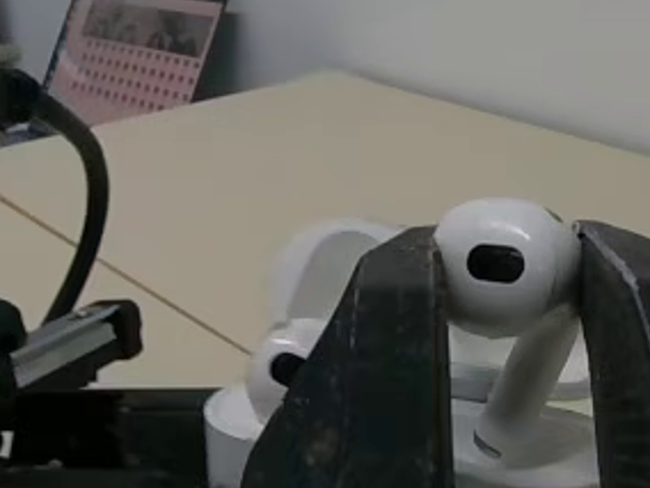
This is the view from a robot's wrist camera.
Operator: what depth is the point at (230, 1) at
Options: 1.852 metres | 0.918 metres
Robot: 0.918 metres
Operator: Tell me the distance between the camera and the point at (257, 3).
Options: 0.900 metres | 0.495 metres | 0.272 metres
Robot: 0.900 metres
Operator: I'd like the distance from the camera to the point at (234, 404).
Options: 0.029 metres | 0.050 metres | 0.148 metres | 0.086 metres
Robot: 0.148 metres
